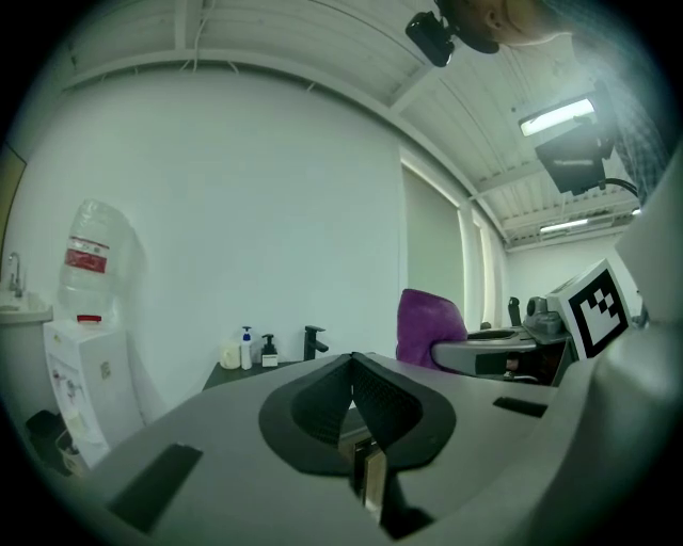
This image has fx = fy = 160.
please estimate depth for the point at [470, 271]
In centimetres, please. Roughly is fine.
221 cm
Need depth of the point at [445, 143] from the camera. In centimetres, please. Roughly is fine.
143 cm
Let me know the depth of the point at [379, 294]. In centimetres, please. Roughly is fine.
104 cm
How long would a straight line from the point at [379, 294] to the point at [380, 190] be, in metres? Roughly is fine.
0.78 m
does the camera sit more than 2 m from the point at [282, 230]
No
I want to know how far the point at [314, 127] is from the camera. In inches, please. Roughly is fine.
36 in
